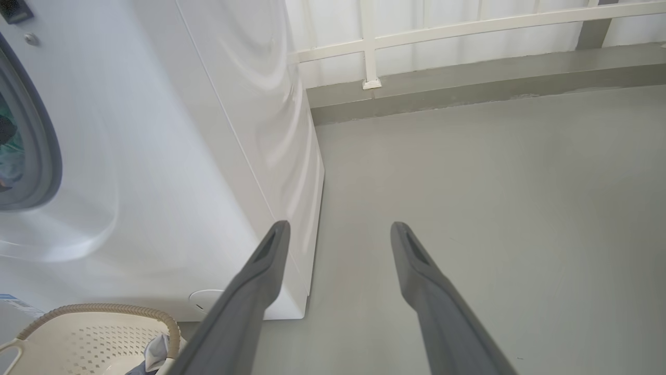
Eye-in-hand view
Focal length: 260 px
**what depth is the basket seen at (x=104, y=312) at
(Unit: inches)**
~14.4 inches.

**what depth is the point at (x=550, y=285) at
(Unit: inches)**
~16.2 inches.

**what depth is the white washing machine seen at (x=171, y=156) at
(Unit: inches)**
~8.3 inches.

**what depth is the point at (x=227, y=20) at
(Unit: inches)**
~9.9 inches.

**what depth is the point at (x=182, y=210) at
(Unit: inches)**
~10.0 inches.

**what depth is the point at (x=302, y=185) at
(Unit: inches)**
~19.2 inches.

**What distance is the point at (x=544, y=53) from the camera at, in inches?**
~39.4 inches.

